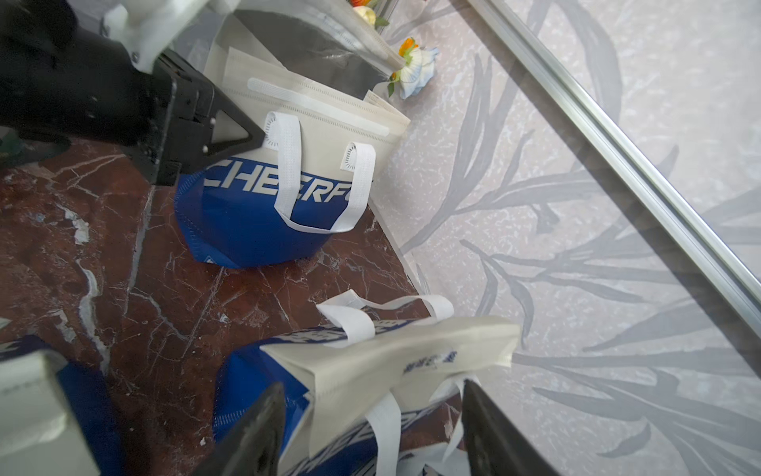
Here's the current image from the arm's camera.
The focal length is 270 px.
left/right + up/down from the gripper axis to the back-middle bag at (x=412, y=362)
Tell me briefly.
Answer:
Shift 0.025m right and 0.053m down.
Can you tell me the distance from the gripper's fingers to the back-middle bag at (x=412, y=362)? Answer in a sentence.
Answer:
The distance from the fingertips to the back-middle bag at (x=412, y=362) is 0.082m.
